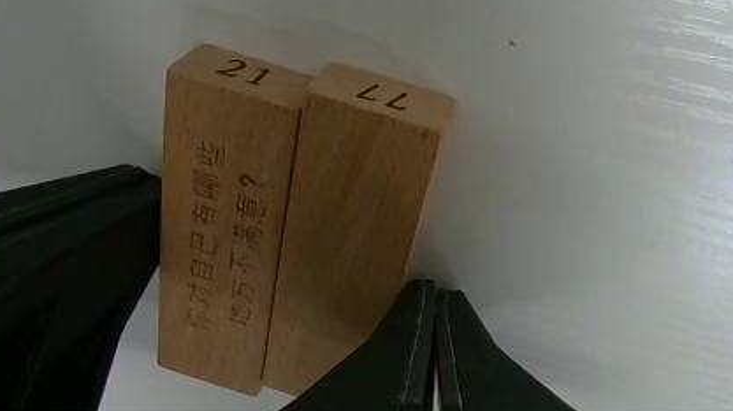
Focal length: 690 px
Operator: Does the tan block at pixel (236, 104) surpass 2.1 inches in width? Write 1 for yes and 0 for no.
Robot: 0
